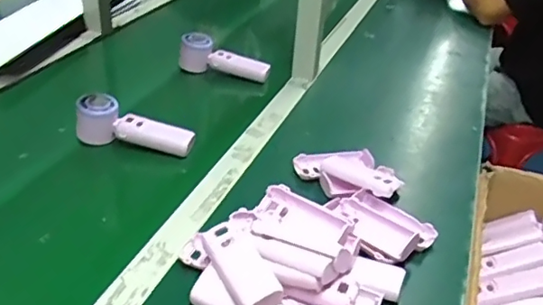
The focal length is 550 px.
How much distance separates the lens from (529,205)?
2.650 ft

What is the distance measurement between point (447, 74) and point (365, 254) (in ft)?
1.891

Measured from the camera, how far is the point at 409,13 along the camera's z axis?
1.513 m

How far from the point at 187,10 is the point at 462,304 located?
1.167m

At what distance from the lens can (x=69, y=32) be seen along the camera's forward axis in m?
1.046

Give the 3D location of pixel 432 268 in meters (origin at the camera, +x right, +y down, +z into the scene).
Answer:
(0.180, 0.130, 0.615)

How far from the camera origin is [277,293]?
502 millimetres

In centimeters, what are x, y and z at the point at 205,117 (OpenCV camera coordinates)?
(-12.0, -6.3, 99.1)

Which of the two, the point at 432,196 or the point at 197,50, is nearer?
the point at 432,196

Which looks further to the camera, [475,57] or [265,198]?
[475,57]

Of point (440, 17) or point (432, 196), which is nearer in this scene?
point (432, 196)

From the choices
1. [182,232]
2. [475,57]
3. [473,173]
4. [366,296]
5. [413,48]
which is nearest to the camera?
[366,296]

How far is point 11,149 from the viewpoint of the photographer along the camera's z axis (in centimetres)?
89.5

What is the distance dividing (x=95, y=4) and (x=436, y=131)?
0.676 meters

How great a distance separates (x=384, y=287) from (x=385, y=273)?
1.7 cm

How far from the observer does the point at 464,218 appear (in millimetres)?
691

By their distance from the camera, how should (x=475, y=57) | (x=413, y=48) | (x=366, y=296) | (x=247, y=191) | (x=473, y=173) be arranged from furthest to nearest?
1. (x=413, y=48)
2. (x=475, y=57)
3. (x=473, y=173)
4. (x=247, y=191)
5. (x=366, y=296)

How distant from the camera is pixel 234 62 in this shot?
96.8 cm

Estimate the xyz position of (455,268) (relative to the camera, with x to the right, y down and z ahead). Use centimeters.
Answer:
(20.6, 12.9, 61.4)

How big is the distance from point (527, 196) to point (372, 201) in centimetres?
27.6

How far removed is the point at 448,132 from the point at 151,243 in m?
0.501

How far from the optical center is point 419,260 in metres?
0.621

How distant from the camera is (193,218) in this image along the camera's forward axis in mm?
633
